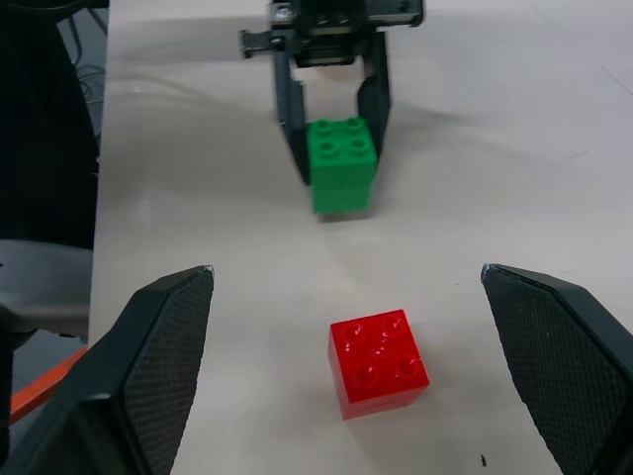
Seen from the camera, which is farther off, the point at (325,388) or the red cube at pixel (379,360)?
the point at (325,388)
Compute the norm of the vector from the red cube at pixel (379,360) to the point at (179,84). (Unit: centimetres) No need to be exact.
25 cm
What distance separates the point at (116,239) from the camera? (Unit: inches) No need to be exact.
8 in
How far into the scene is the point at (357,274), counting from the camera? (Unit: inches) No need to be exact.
8 in
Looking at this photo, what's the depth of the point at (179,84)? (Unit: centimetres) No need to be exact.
29 cm
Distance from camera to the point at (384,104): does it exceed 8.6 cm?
yes
